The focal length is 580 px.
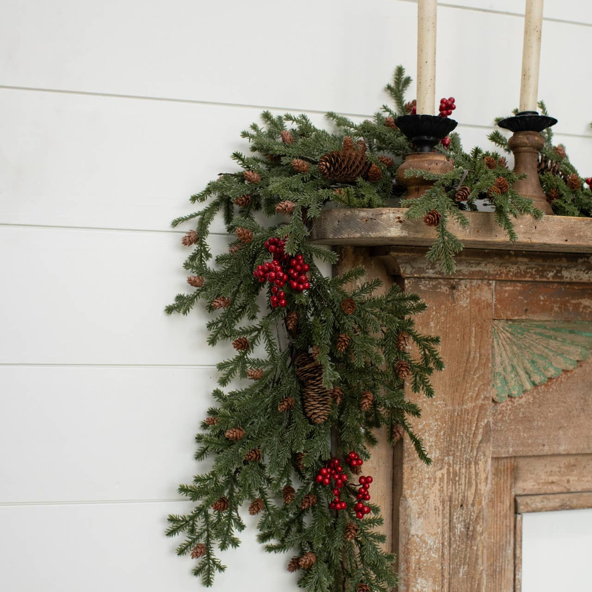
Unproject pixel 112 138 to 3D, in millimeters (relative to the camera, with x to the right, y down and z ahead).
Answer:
(-278, -239, 884)

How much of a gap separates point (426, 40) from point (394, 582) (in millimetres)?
793

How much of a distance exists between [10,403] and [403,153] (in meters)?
0.71

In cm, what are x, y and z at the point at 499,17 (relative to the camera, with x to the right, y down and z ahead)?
(35, -48, 101)

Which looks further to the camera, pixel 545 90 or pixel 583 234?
pixel 545 90

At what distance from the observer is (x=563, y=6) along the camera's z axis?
1.03 m

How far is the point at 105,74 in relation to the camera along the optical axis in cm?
88

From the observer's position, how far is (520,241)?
0.82 m

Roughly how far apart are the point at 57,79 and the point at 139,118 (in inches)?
5.1

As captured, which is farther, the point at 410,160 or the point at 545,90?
the point at 545,90

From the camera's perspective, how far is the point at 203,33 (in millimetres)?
908

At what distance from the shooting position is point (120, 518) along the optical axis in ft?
2.89

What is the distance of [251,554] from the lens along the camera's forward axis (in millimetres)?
919

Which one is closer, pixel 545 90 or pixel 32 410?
pixel 32 410

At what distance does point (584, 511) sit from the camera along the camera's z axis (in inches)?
42.1

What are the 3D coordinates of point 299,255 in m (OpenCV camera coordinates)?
(0.00, -0.06, 0.81)

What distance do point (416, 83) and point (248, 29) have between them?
28 centimetres

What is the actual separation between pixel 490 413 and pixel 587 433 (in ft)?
0.69

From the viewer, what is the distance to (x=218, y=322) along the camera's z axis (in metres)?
0.88

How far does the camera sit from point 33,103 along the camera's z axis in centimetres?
86

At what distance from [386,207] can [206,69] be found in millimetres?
373
